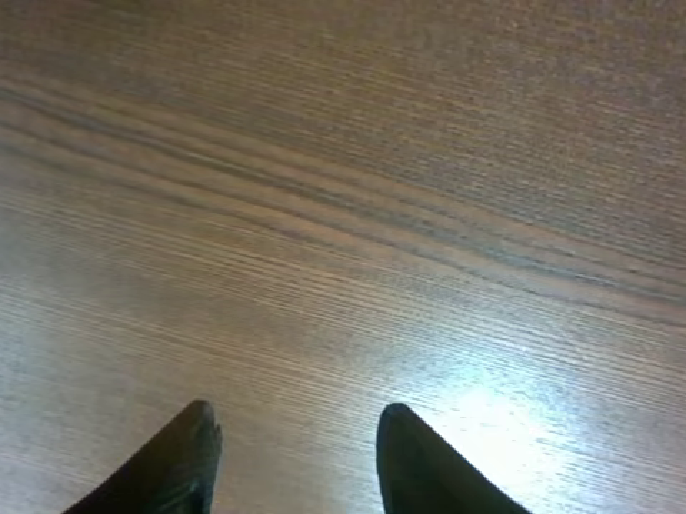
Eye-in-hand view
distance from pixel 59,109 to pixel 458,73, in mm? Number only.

174

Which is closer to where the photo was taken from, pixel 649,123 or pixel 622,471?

pixel 649,123

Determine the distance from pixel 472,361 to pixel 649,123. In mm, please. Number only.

126

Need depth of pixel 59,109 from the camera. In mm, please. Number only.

194

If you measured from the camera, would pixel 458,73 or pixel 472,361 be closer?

pixel 458,73

